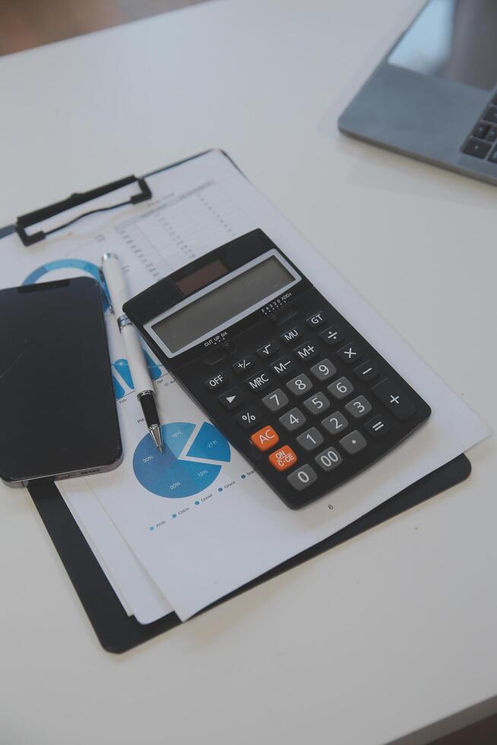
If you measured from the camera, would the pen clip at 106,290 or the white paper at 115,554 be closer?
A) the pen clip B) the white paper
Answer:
B) the white paper
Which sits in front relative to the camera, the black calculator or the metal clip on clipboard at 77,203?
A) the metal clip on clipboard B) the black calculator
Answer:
B) the black calculator
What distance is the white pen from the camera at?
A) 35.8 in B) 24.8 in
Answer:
B) 24.8 in
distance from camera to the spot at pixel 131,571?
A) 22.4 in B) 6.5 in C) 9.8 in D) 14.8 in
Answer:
A) 22.4 in
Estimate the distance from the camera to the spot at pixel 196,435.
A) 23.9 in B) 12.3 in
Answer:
A) 23.9 in
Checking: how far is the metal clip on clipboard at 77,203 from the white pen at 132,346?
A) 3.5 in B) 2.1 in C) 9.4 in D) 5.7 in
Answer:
D) 5.7 in
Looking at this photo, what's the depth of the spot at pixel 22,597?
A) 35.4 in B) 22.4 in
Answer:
B) 22.4 in
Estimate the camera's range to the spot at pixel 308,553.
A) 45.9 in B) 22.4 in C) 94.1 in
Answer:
B) 22.4 in
